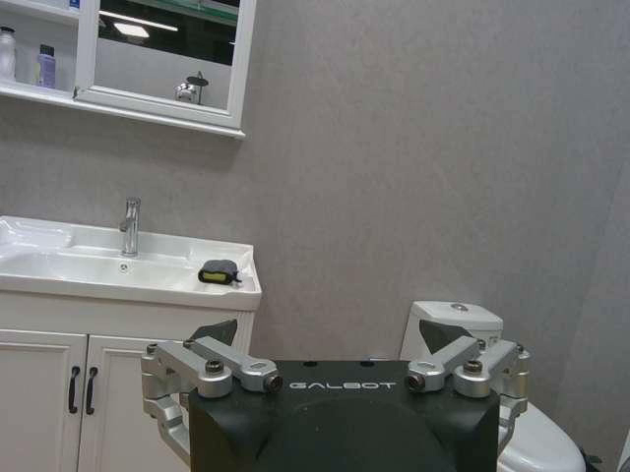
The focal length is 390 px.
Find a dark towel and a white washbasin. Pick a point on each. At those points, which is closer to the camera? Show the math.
Dark towel: pixel (219, 272), depth ≈ 109.9 cm
White washbasin: pixel (59, 283), depth ≈ 85.0 cm
Depths: 85.0 < 109.9
Closer: white washbasin
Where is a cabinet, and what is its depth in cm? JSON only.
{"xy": [168, 103], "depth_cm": 114.8}
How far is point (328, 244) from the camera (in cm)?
145.7
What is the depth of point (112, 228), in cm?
128.7
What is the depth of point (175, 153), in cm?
128.6
